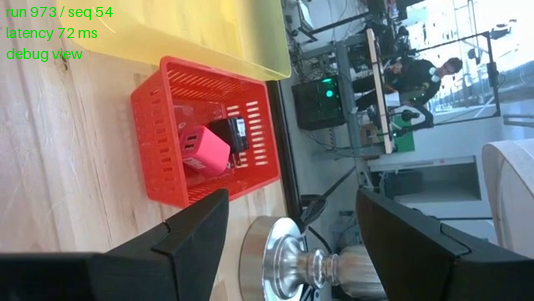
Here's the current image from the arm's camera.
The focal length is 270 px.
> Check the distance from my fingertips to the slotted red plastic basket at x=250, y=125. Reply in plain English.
The distance from the fingertips to the slotted red plastic basket at x=250, y=125 is 218 mm.
